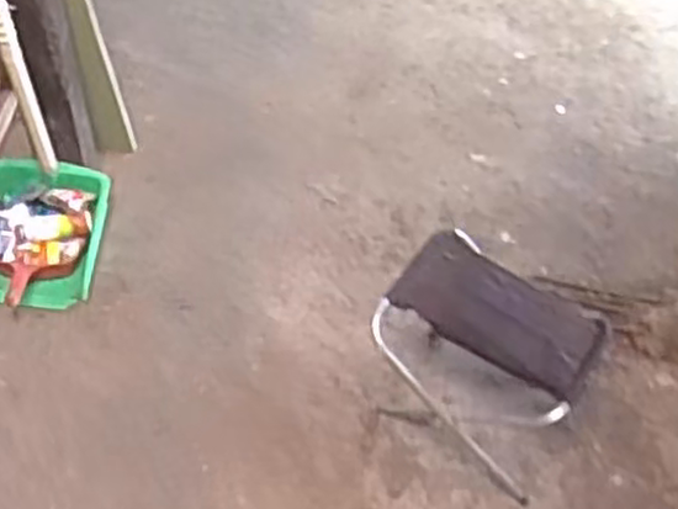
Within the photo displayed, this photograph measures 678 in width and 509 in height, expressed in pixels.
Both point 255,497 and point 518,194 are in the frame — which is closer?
point 255,497

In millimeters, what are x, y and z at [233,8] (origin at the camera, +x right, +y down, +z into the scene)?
(-284, -665, 2344)

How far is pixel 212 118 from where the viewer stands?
6.729 feet

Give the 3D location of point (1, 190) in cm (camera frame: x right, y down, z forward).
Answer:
(-68.4, -13.0, 176.7)

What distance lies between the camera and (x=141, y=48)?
215.5cm

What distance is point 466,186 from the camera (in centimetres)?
198.4

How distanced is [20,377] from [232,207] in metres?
0.582

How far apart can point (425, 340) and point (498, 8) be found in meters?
1.160

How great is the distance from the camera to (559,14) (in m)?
2.372

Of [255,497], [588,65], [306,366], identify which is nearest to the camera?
[255,497]

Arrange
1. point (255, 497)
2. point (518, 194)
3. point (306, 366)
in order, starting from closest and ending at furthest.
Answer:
point (255, 497) < point (306, 366) < point (518, 194)

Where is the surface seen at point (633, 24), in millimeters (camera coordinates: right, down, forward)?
(786, -615, 2288)

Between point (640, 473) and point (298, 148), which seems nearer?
point (640, 473)

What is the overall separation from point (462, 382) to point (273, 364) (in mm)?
369

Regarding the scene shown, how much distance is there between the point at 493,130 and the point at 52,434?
4.019ft

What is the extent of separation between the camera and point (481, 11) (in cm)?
241.6

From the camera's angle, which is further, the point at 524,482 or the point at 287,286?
the point at 287,286

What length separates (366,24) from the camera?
2348 mm

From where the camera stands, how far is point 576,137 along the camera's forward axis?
6.811 ft

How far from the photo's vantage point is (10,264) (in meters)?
1.706

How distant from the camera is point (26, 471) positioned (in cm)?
148.1

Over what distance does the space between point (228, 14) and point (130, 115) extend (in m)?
0.510

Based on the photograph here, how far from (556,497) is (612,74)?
3.804ft
